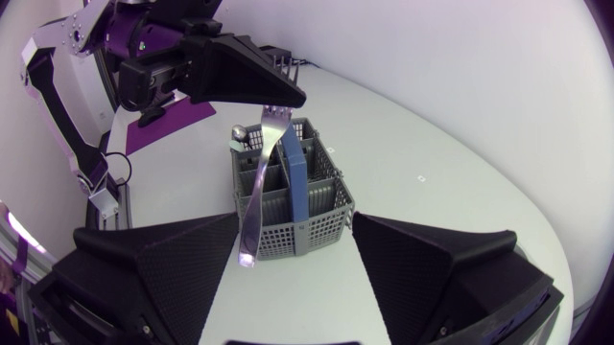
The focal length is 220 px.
Depth-wise, of point (404, 227) and point (218, 154), the nearer is point (404, 227).
Looking through the camera, point (476, 90) is about 449 mm away.
Of point (368, 331) and point (384, 294), the more distant from the viewpoint is point (368, 331).
The distance between the lens and point (306, 110) is 674 mm.
